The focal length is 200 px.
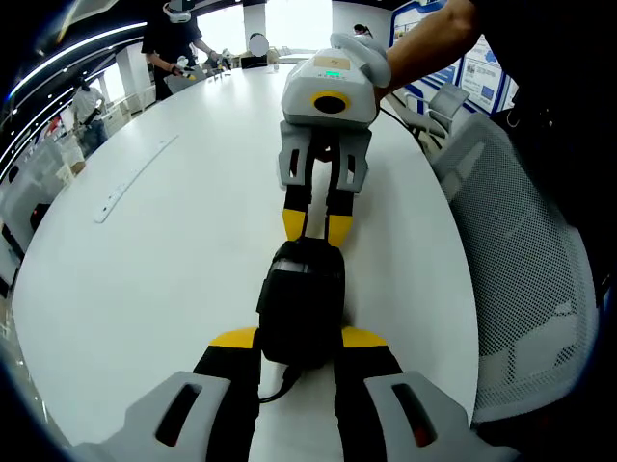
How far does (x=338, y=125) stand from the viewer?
0.530ft

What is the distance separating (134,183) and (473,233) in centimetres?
62.9

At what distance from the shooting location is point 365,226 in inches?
9.31

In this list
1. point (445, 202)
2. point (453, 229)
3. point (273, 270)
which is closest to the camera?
point (273, 270)

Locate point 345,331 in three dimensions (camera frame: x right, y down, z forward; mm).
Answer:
(23, 53, 101)

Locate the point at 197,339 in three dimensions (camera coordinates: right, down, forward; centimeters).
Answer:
(-10.0, 9.8, 15.3)

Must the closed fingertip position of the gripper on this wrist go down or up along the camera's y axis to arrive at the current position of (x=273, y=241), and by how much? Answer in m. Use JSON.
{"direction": "up", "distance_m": 0.051}

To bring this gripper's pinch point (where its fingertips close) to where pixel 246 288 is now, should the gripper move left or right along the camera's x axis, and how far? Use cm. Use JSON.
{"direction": "left", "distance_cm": 5.9}

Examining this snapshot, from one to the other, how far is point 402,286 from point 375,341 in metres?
0.12

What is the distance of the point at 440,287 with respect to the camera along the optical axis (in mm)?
189

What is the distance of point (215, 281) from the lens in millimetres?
189

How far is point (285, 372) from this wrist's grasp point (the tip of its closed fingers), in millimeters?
57

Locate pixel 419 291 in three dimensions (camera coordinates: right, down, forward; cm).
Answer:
(12.5, 6.1, 18.8)

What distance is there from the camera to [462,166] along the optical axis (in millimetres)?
287

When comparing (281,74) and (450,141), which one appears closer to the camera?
(450,141)

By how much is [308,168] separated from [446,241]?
8.13 inches

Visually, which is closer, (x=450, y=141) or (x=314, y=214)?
(x=314, y=214)

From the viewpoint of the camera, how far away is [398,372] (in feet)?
0.21

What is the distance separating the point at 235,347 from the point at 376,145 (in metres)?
0.40

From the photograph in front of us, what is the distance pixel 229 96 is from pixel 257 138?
0.44 m

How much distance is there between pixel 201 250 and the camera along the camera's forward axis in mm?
210

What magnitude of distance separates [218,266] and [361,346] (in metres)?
0.17

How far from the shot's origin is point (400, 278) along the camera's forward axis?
7.76 inches

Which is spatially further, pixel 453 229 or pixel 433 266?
pixel 453 229

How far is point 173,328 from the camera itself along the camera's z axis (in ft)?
0.51

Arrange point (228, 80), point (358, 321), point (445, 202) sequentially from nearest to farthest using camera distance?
point (358, 321), point (445, 202), point (228, 80)

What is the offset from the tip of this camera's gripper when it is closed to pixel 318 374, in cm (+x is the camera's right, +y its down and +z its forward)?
(0.9, 5.8, 2.4)
